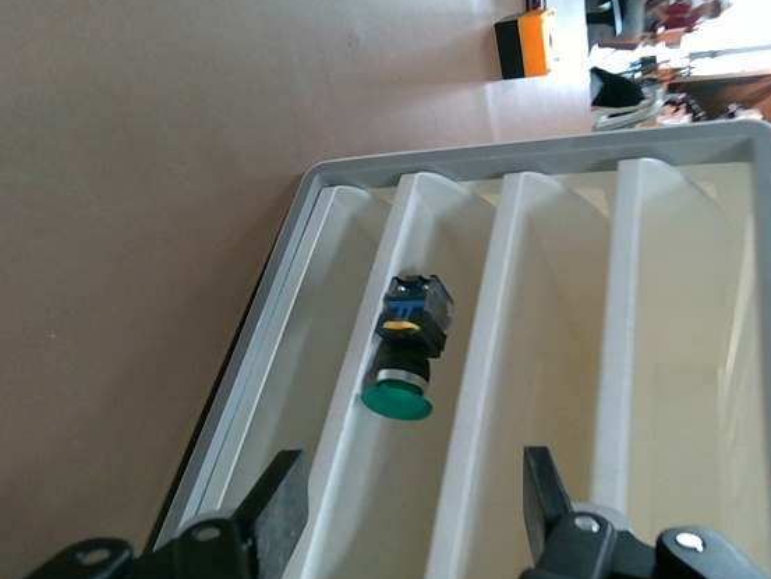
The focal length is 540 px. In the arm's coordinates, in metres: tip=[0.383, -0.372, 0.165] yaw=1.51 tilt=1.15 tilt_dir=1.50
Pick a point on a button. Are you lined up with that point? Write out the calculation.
Button: pixel (406, 348)
Going straight down, the gripper lands at: (69, 401)
Offset right in the picture ≈ 0.114 m
Offset up in the picture ≈ 0.006 m
Picture right, in the arm's axes = (cos(yaw), sin(yaw)) = (cos(1.51), sin(1.51)) = (0.061, 0.998)
Picture up, in the arm's axes = (-sin(yaw), cos(yaw)) = (-0.998, 0.061)
Move = offset right * picture right + offset up * picture up = 0.114 * (0.061, 0.998) + 0.006 * (-0.998, 0.061) = (0.001, 0.114) m
New position = tip + move = (0.383, -0.372) + (0.001, 0.114) = (0.384, -0.258) m
Length of the move = sqrt(0.001^2 + 0.114^2) = 0.114 m
Lined up (within 0.02 m)? 0.114 >= 0.02, so no
